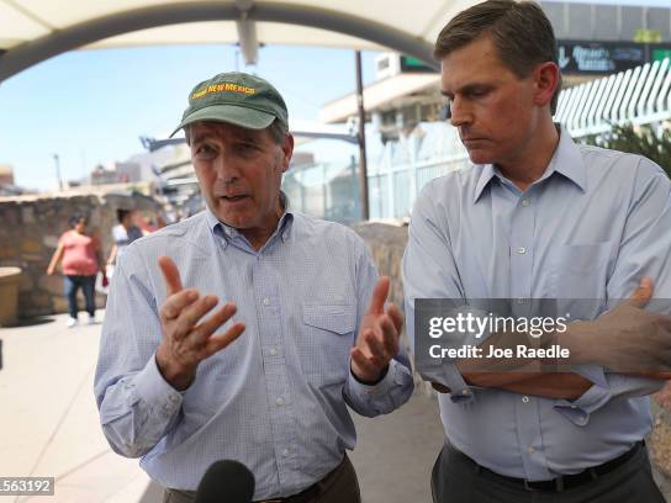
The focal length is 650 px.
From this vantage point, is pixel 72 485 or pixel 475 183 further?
pixel 72 485

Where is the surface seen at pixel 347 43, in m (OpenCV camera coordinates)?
(0.13, -2.21, 6.91)

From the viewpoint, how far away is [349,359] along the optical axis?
1.68 m

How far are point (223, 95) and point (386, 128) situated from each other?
114ft

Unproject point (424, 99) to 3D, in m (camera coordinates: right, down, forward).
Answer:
(4.60, -7.83, 33.33)

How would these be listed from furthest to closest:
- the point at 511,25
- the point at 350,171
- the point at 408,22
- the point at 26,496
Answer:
the point at 350,171
the point at 408,22
the point at 26,496
the point at 511,25

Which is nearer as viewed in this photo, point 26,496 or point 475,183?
point 475,183

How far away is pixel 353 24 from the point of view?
5951 millimetres

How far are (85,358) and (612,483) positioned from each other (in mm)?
6942

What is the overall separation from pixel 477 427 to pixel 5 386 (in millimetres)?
5931

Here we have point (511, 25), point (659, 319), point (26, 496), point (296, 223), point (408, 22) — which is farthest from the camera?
point (408, 22)

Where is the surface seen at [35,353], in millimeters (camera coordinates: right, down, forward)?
(-3597, 1219, 7852)

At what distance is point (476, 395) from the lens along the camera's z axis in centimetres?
152

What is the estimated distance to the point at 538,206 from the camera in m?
1.53

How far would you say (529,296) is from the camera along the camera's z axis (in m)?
1.47

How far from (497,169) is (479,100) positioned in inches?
7.2

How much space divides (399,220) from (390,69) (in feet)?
72.5

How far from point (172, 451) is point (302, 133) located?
11436 mm

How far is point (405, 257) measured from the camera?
1.71m

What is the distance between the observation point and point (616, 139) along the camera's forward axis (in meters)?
4.55

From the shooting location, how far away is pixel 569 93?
6418 millimetres

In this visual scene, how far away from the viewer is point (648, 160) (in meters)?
1.53

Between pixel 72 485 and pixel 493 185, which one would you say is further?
pixel 72 485
